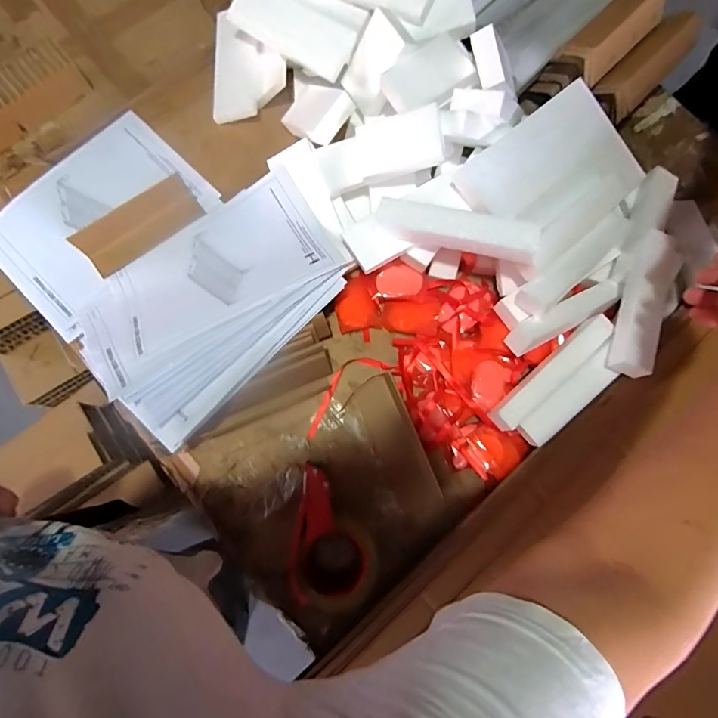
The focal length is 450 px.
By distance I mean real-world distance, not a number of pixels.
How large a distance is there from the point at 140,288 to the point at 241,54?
1.353 feet

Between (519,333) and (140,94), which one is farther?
(140,94)

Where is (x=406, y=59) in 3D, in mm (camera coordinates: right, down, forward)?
(63, -400, 599)

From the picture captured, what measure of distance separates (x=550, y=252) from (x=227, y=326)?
1.380 feet

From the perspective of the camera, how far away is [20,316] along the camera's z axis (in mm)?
937

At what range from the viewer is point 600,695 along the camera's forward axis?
193mm

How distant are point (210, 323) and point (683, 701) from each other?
603mm

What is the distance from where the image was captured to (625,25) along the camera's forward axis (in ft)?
2.058

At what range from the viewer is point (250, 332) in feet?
1.814

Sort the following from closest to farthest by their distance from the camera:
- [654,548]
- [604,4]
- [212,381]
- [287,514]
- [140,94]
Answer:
[654,548] < [212,381] < [287,514] < [604,4] < [140,94]

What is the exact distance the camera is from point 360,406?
0.632 metres

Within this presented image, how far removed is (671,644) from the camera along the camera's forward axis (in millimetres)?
218

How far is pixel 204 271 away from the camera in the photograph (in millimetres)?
627

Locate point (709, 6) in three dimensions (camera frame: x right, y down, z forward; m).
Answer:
(1.363, -1.371, 1.747)

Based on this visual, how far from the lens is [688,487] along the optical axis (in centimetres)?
25.4

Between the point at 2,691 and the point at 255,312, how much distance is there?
1.405ft

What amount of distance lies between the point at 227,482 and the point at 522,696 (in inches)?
19.51

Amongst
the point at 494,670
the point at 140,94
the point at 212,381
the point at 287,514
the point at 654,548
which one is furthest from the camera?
the point at 140,94

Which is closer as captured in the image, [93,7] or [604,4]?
[604,4]

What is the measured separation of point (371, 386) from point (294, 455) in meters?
0.142

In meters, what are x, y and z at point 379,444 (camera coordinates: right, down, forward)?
(0.029, 0.119, 0.627)

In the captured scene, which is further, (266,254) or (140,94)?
(140,94)

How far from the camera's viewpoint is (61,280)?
2.161ft
